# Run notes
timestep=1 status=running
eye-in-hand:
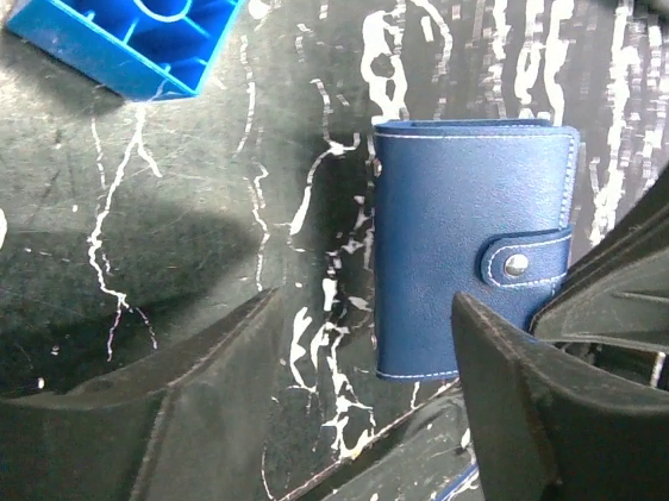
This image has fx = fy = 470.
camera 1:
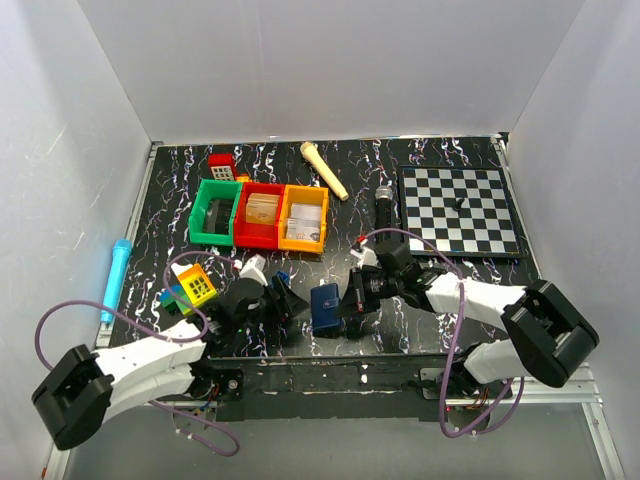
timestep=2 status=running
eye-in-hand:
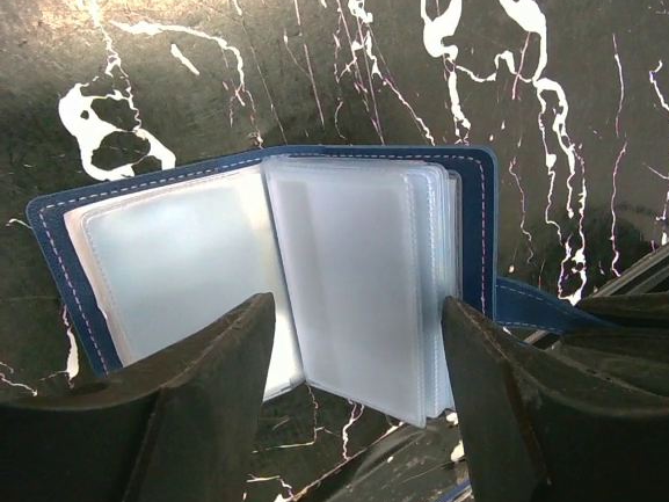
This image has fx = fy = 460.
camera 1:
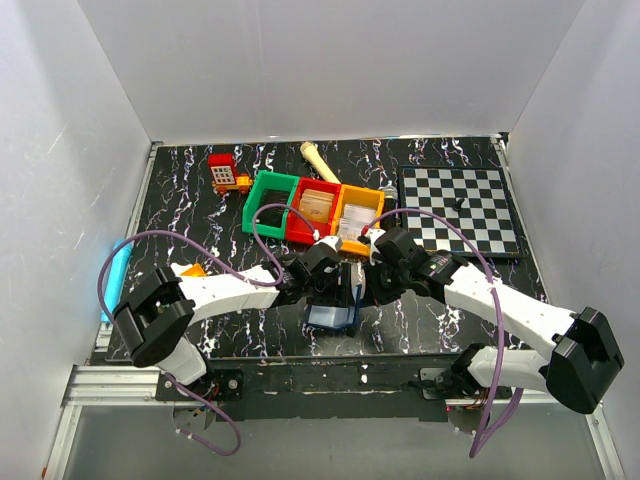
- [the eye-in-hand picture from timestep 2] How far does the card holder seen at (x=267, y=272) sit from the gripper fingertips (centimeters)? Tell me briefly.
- 4.2 centimetres in a straight line.
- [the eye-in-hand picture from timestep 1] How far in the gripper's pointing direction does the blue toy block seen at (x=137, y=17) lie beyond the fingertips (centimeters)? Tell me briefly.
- Approximately 1.6 centimetres.
